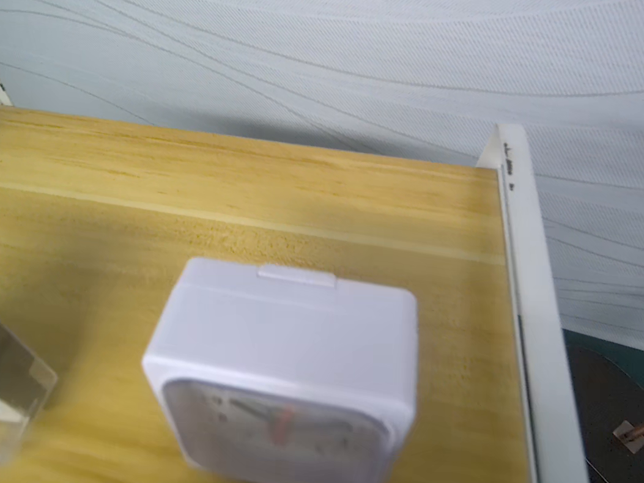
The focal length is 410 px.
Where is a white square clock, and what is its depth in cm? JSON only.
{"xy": [281, 356], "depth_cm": 8.9}
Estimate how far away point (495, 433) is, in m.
0.137
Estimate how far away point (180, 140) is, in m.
0.220
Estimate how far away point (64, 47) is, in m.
0.467
